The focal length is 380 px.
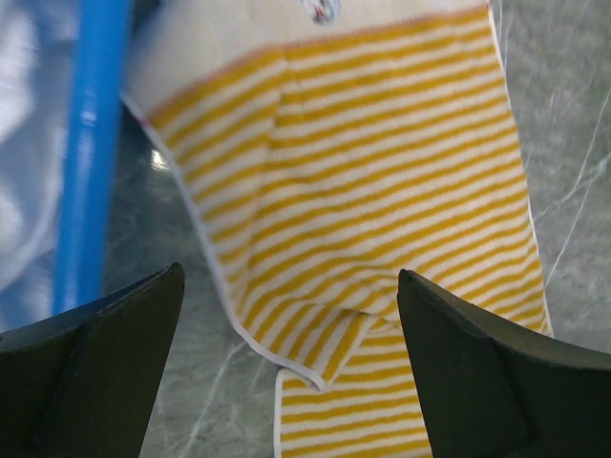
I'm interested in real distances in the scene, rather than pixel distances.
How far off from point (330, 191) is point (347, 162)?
0.093 feet

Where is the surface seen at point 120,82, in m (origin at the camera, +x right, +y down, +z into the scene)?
(-0.076, -0.061, 0.153)

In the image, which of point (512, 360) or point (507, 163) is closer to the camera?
point (512, 360)

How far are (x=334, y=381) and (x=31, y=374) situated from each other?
29.5cm

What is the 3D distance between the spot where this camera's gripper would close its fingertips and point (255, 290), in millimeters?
161

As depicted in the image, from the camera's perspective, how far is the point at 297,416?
1.074ft

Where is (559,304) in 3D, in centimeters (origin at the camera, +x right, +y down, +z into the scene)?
(29.1, 8.4, 42.1)

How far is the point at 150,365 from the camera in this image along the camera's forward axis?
0.120 meters

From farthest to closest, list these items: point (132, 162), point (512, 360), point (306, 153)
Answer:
point (306, 153) > point (132, 162) > point (512, 360)

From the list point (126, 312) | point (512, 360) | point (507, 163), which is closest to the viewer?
point (512, 360)

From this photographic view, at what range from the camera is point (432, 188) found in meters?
0.342

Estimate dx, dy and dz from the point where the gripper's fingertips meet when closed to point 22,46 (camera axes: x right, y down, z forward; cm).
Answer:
(-11.2, -9.5, 0.5)

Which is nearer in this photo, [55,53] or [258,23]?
[55,53]

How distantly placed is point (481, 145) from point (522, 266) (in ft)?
0.444

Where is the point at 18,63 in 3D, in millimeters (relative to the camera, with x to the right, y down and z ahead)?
(-117, -69, 151)

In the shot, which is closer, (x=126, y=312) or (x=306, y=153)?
(x=126, y=312)

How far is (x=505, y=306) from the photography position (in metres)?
0.385

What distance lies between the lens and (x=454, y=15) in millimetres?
335

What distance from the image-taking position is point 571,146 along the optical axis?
400 mm

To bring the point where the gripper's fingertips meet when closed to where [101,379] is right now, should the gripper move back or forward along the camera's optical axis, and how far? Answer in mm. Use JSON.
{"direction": "back", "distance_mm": 58}

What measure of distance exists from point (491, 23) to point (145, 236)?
36.3cm

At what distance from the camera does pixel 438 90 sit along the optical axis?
0.338 meters

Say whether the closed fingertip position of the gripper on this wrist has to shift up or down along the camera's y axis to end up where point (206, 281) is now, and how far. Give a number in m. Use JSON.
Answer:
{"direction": "down", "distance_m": 0.022}

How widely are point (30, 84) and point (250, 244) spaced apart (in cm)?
17.7

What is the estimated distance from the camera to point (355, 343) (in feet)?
1.072

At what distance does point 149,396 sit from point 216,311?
17.7cm

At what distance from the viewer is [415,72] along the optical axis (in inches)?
12.95
